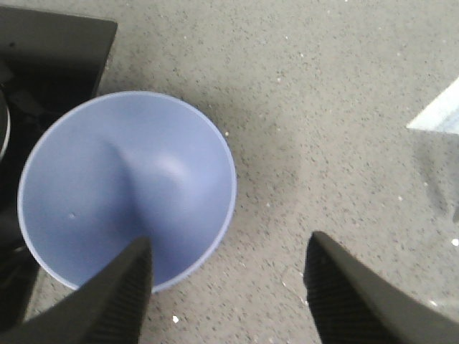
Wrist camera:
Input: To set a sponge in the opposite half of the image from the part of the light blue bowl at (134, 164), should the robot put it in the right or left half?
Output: Right.
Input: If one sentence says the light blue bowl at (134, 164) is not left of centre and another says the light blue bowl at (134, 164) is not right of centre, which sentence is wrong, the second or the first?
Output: The first.
